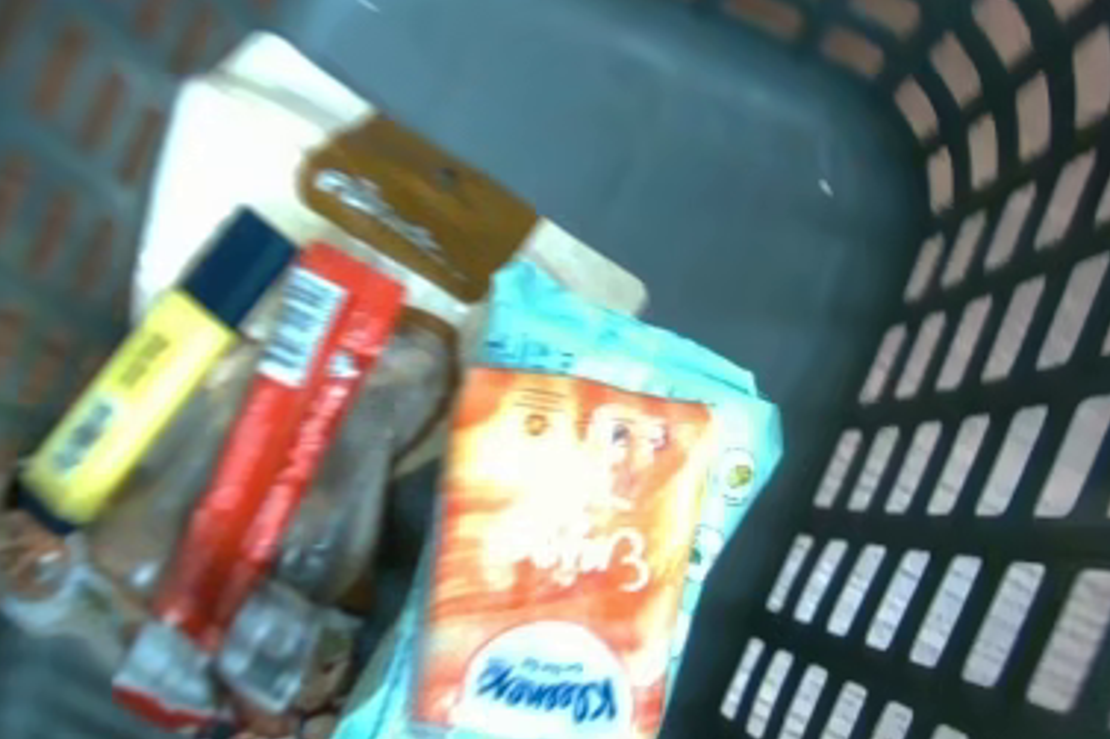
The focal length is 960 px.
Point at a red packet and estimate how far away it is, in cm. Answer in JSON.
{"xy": [343, 307], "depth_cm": 28.5}
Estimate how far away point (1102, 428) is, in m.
0.176
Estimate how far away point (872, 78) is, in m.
0.300
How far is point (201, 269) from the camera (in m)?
0.289
